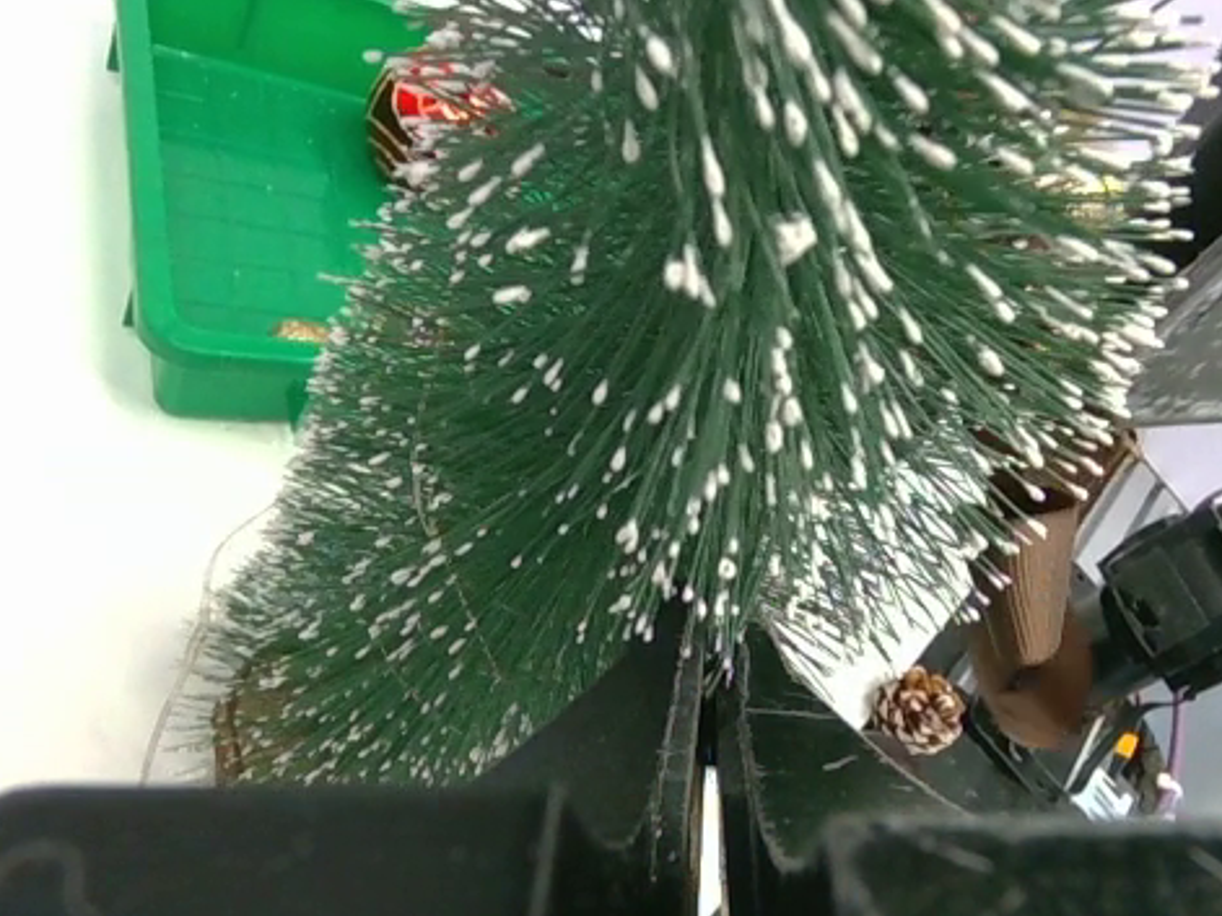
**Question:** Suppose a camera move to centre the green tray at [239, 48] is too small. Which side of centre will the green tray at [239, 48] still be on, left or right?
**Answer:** Left.

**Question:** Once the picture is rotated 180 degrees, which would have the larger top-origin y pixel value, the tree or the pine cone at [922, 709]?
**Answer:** The tree.

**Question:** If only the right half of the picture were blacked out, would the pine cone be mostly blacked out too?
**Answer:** Yes.

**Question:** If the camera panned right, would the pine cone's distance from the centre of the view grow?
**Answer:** No.

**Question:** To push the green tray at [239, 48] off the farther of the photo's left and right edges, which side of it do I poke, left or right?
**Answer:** Left.

